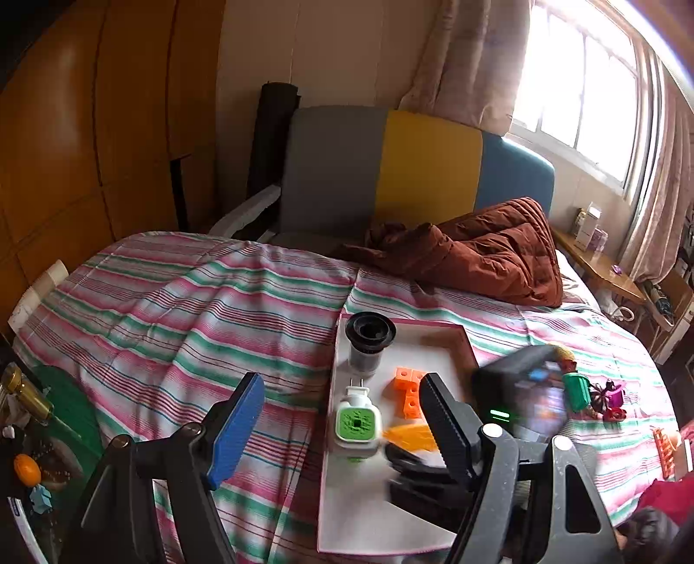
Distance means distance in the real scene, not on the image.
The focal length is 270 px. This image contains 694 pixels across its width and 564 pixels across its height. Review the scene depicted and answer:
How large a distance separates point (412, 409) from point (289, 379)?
6.01 inches

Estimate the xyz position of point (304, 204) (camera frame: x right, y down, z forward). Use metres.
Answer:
(-0.145, -0.392, 1.001)

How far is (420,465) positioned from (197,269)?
48.6 cm

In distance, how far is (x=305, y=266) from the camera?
51.3 centimetres

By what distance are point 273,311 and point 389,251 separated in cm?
23.8

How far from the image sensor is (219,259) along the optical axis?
1.632ft

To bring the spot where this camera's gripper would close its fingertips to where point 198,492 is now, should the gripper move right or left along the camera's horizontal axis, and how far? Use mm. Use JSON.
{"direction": "left", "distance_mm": 37}

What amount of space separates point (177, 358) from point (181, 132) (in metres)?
1.108

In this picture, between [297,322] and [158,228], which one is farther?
[158,228]

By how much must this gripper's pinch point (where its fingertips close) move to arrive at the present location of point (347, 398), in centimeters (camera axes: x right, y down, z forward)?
(0.6, 6.2, 12.9)

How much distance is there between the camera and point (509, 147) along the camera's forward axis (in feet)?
2.523

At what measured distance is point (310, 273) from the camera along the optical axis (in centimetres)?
49.4

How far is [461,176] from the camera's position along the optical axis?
842 mm

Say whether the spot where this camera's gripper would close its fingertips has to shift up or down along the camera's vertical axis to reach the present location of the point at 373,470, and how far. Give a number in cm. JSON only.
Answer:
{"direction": "down", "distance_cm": 13.6}

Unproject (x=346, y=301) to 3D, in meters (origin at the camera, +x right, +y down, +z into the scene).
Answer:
(0.008, -0.003, 0.423)

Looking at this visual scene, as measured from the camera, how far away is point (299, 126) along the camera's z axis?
87.8 centimetres

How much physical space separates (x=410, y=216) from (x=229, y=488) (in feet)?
3.202

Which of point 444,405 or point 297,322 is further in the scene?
point 297,322

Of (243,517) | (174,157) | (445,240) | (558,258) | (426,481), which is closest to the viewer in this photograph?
(426,481)

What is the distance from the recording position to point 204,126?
986 mm

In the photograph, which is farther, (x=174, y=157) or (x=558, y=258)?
(x=174, y=157)

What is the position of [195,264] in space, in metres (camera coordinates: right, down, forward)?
(-0.305, -0.081, 0.497)

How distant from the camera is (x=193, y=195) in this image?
3.542 feet

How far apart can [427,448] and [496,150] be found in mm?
1055

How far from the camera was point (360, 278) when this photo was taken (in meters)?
0.490

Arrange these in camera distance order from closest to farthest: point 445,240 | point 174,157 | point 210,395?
point 210,395, point 445,240, point 174,157

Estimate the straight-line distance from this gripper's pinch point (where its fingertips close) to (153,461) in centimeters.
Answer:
9.5
